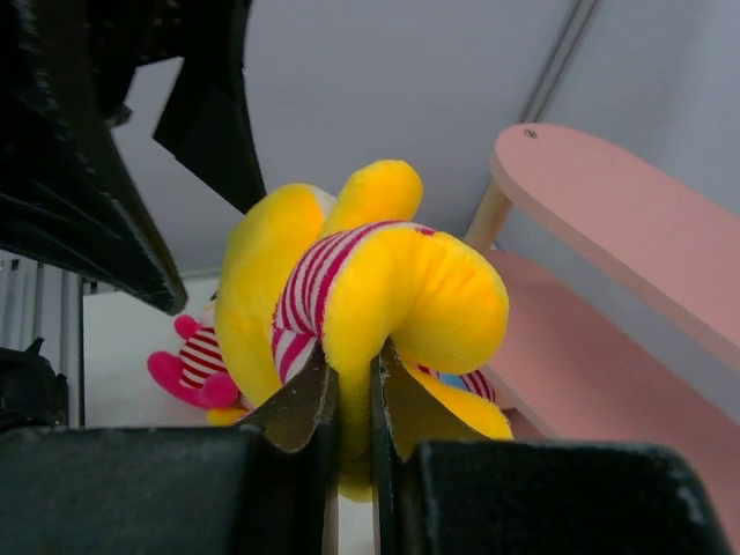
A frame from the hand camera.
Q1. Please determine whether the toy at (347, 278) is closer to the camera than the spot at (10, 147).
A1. Yes.

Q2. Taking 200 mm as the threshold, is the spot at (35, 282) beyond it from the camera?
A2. Yes.

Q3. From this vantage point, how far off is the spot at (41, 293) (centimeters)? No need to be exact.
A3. 60 cm.

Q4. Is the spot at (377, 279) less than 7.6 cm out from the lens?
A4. No.

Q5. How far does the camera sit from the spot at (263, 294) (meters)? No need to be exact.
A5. 0.18 m.

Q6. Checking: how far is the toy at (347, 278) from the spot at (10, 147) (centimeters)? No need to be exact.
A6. 13 cm.

